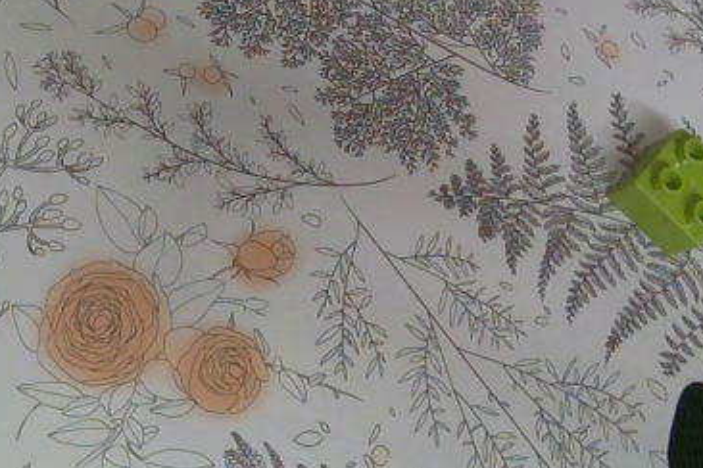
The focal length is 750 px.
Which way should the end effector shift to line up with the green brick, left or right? right
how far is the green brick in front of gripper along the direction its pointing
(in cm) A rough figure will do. 16
